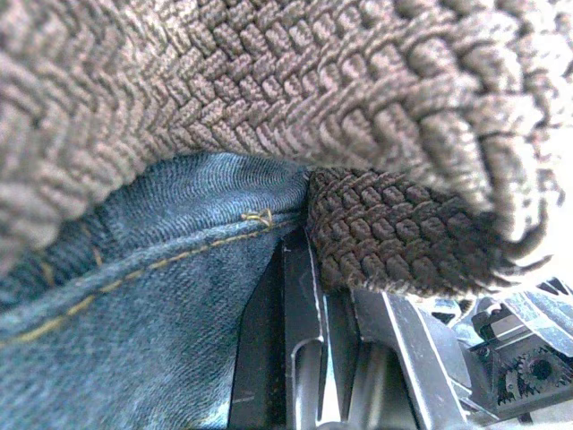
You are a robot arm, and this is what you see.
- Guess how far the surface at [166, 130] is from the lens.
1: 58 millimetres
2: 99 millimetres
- 1
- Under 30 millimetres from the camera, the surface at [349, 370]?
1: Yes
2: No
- 2
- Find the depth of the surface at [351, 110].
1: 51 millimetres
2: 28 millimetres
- 1
